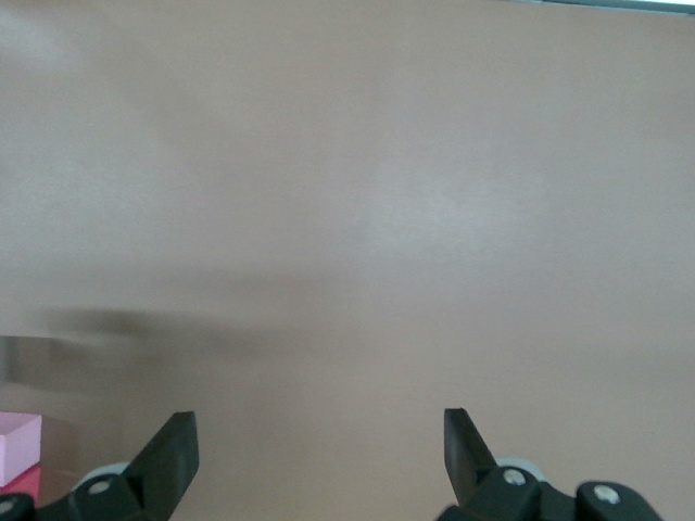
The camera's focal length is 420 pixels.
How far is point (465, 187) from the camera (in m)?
0.542
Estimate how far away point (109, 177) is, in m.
0.540
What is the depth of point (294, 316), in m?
0.552
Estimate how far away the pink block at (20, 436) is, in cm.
52.0
